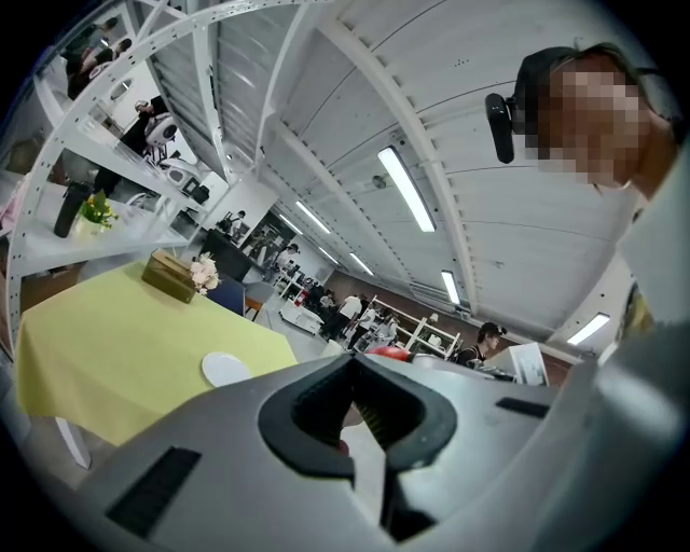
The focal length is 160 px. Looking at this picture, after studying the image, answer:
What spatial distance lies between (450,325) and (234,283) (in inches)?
186.11

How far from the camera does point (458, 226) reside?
1928mm

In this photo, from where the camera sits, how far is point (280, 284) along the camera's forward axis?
479.5cm

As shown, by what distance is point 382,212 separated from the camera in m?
2.996

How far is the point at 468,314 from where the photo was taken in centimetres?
360.5

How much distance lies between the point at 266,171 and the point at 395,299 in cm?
536.2

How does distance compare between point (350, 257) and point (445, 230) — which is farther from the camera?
point (350, 257)

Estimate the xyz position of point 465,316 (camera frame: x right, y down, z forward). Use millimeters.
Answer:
(3073, 1073, 3701)

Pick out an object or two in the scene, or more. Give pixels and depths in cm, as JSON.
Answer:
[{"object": "plate", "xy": [225, 368], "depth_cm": 36.4}]

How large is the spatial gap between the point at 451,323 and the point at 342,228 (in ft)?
13.237

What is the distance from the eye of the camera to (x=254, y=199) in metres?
4.408

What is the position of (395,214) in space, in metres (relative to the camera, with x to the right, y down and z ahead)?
(0.848, -1.120, 2.792)

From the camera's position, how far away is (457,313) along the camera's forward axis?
388.0 centimetres

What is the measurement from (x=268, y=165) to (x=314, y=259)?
10.115ft

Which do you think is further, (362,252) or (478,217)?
(362,252)

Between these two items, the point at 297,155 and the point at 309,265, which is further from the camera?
the point at 309,265

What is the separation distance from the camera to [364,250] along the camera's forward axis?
192.04 inches

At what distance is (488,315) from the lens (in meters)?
3.432
